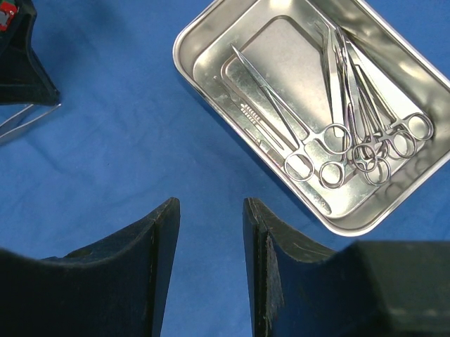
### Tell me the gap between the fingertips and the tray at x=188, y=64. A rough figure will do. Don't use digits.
Eighteen centimetres

